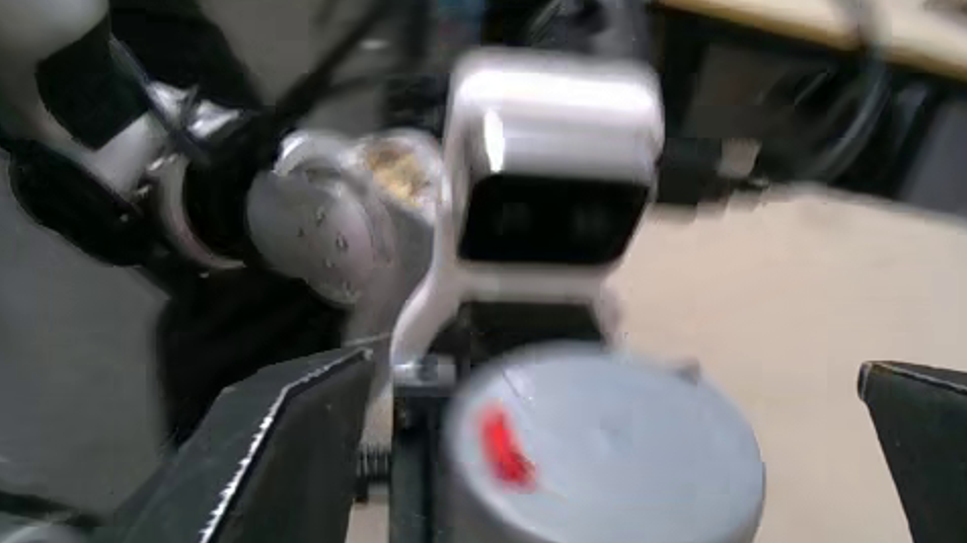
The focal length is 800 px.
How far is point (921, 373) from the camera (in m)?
0.093
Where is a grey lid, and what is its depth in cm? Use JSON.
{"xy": [641, 501], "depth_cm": 11.2}
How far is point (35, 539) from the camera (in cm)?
35.8
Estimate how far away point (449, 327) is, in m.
0.189
